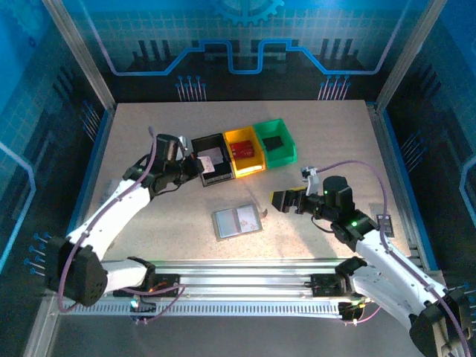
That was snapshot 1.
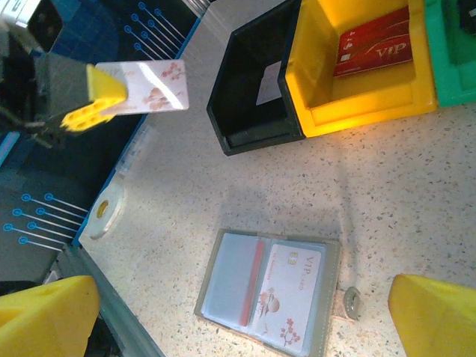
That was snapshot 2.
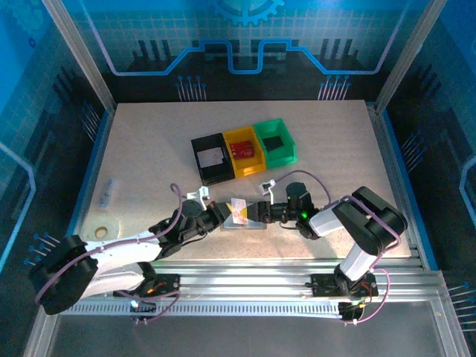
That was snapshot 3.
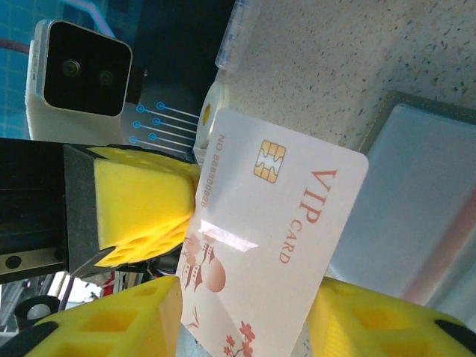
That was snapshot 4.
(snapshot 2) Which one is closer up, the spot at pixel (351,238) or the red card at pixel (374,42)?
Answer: the spot at pixel (351,238)
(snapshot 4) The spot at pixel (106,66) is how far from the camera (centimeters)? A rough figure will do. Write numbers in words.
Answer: sixteen centimetres
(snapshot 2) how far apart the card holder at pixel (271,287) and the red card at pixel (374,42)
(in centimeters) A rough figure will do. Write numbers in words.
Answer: twenty-nine centimetres
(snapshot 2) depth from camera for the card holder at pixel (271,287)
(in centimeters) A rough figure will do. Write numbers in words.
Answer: twenty-eight centimetres
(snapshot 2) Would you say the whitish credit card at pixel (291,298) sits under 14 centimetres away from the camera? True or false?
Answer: false
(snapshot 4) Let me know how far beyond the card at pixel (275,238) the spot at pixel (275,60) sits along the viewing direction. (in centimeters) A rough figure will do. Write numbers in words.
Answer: twenty-five centimetres
